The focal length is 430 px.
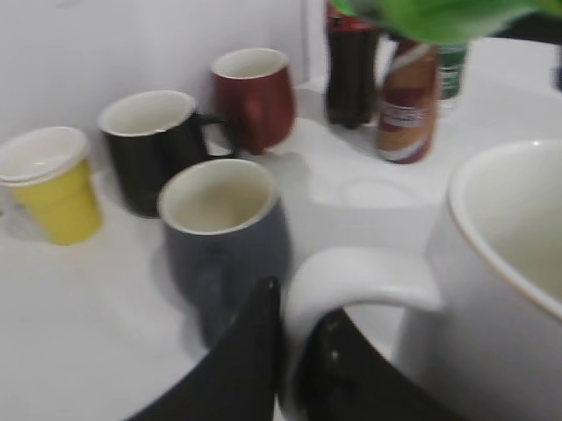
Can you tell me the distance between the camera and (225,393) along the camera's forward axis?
6.8 centimetres

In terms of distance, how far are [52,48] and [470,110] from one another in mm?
435

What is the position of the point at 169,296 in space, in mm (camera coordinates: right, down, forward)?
(-85, 76, 328)

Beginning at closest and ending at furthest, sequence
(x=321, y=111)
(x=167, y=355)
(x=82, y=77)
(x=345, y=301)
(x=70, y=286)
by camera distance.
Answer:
(x=345, y=301) < (x=167, y=355) < (x=70, y=286) < (x=82, y=77) < (x=321, y=111)

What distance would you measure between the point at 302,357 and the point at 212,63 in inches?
17.96

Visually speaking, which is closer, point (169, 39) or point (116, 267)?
point (116, 267)

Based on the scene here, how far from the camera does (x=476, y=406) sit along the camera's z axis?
0.096 m

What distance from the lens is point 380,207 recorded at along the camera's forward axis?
1.267 ft

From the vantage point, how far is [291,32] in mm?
557

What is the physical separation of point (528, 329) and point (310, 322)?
0.134ft

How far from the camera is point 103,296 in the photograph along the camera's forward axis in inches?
13.17

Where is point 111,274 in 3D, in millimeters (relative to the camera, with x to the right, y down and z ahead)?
(-138, 64, 351)

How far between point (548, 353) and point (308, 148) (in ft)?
1.315

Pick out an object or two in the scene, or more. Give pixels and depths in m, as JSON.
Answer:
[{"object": "black mug", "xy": [145, 153], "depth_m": 0.362}, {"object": "dark red mug", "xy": [255, 97], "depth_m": 0.430}]

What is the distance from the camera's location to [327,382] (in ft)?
0.234

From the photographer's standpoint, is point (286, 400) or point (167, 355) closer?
point (286, 400)

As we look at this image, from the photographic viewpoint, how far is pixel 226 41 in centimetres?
50.3

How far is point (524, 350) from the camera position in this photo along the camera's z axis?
0.268ft
